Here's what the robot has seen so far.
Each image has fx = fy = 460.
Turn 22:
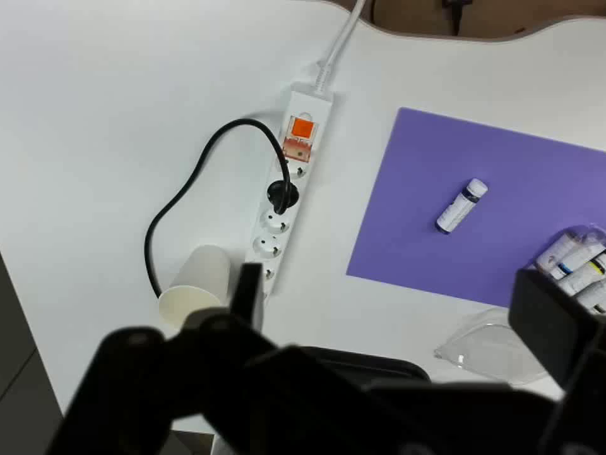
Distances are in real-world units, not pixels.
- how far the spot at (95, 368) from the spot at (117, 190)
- 0.579 meters.
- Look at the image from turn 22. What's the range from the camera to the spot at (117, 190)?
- 0.632 meters.
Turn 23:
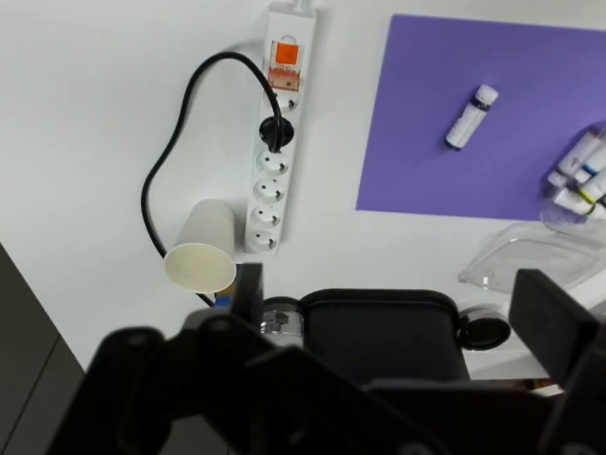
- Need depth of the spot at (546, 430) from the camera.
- 0.075 meters.
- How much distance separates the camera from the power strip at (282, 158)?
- 0.569 meters.
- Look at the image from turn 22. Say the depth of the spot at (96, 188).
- 0.633 meters.
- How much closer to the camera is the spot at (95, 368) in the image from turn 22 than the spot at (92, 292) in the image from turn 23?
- 0.663 meters.
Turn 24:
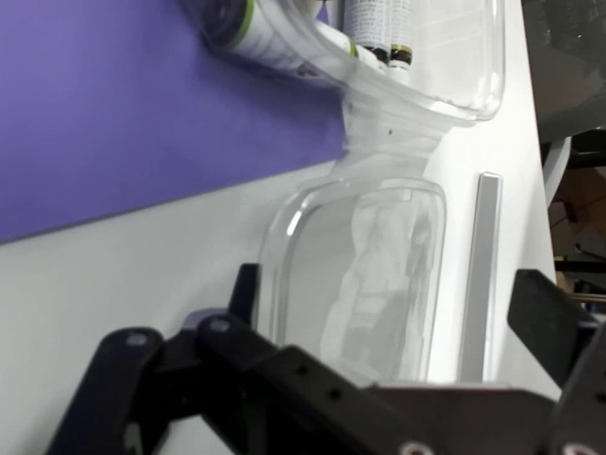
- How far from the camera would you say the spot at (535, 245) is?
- 0.498 meters.
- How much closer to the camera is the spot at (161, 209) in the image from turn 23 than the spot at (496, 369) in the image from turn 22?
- 0.121 meters.
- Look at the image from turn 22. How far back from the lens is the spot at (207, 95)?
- 0.550 meters.
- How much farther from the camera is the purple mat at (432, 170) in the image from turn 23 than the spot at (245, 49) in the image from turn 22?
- 0.086 meters.
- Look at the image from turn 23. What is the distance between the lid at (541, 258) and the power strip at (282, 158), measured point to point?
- 0.432 meters.
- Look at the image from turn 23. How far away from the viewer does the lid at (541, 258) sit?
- 0.706 meters.
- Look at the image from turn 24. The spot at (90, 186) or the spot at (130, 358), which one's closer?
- The spot at (130, 358).
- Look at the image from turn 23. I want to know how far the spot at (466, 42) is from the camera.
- 0.500 meters.
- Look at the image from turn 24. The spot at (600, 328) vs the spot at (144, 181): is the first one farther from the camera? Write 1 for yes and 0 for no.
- 0
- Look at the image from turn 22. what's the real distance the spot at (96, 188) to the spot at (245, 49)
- 0.285 meters.
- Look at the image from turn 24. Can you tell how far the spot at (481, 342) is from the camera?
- 0.347 meters.
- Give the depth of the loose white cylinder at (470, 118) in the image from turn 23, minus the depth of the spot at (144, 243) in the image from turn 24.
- 0.375 meters.
